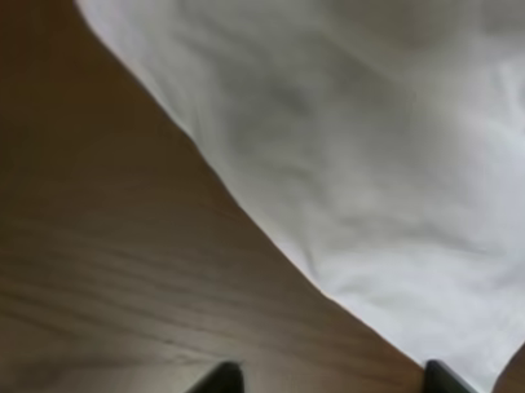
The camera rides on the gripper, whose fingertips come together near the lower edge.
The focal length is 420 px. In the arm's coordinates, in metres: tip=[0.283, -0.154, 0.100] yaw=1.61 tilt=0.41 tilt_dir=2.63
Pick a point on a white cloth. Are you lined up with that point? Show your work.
White cloth: at (428, 133)
Spot straight below the gripper: (271, 278)
Offset right in the picture ~ 0.077 m
Offset up in the picture ~ 0.070 m
Picture right, in the arm's axes = (cos(yaw), sin(yaw)) = (cos(1.61), sin(1.61)) = (-0.039, 0.999)
Picture up, in the arm's axes = (-sin(yaw), cos(yaw)) = (-0.999, -0.039)
Move = offset right * picture right + offset up * picture up = 0.077 * (-0.039, 0.999) + 0.070 * (-0.999, -0.039) = (-0.073, 0.074) m
Goal = tip + move = (0.283, -0.154) + (-0.073, 0.074) = (0.210, -0.080) m
Length of the move = sqrt((-0.073)**2 + 0.074**2) = 0.104 m
Lined up (within 0.02 m)? 0.104 >= 0.02, so no
